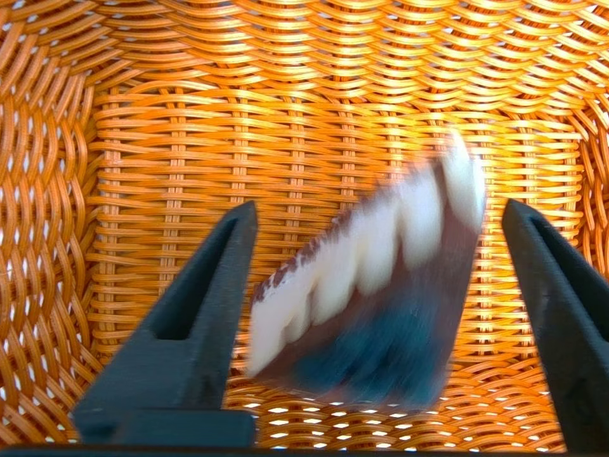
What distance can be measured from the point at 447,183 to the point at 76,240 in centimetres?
14.0

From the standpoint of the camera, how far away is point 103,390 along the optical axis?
0.068 m

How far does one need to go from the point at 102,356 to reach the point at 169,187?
72mm

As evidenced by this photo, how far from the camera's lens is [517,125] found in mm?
190

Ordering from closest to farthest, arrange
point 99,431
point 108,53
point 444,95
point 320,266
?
point 99,431 < point 320,266 < point 108,53 < point 444,95

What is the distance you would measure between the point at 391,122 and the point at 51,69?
0.434ft

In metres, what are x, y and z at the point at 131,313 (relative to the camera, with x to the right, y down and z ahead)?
(-0.069, 0.034, 0.171)

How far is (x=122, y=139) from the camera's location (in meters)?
0.172

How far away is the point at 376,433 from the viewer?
0.149m

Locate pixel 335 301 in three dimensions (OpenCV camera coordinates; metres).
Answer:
(0.010, 0.023, 0.129)

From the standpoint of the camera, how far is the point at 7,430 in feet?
0.431

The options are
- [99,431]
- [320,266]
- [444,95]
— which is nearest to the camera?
[99,431]

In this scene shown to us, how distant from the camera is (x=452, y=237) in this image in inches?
5.20

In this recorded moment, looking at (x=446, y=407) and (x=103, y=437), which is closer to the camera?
(x=103, y=437)

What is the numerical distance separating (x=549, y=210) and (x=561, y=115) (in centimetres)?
4.7

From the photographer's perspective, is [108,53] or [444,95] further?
[444,95]

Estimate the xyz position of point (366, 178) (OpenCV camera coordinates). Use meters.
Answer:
(0.029, -0.023, 0.185)

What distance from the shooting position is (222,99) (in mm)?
178

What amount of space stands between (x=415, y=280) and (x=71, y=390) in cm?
12.8

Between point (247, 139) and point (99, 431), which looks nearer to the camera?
point (99, 431)

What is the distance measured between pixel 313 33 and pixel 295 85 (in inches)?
1.13

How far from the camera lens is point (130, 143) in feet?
0.566

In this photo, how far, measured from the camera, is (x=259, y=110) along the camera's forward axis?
0.588 feet
